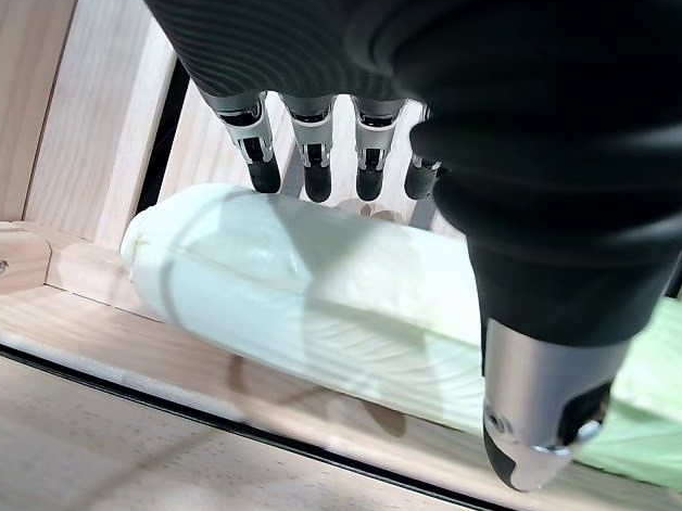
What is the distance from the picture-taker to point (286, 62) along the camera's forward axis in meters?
0.077

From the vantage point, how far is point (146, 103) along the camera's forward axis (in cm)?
19.8

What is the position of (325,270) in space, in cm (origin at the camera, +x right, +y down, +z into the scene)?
(-0.5, 0.6, 12.1)

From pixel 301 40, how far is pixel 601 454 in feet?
0.563

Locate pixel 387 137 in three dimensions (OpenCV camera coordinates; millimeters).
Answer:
(20, -50, 147)

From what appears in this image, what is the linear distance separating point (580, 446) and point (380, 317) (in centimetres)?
6.3

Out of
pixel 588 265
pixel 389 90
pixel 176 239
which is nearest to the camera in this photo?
pixel 588 265

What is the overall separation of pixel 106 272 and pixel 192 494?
123mm

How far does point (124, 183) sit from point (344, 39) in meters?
0.185

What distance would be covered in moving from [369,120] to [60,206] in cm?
17.4

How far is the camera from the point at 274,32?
69 mm

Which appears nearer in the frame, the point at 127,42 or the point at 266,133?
the point at 266,133

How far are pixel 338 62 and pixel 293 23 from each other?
12 mm

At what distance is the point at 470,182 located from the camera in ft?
0.193

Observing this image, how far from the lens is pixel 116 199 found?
0.200 metres

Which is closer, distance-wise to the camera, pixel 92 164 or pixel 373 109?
pixel 373 109

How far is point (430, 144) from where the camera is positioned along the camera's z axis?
0.062m

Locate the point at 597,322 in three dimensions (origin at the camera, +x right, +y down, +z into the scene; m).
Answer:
(0.043, 0.011, 0.056)

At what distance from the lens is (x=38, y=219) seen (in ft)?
0.618

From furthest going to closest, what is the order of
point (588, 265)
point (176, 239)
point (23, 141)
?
1. point (23, 141)
2. point (176, 239)
3. point (588, 265)

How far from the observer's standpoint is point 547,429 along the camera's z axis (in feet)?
0.228

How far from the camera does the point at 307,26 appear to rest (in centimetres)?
6.4

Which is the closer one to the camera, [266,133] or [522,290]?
[522,290]
